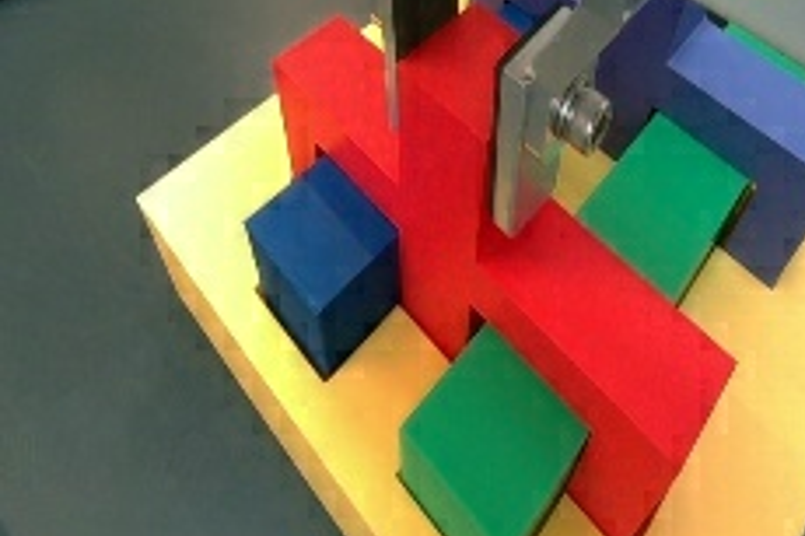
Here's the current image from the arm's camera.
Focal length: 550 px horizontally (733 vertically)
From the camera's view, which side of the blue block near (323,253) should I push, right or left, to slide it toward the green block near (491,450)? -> Left
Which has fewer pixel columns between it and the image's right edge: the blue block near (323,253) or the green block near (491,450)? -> The green block
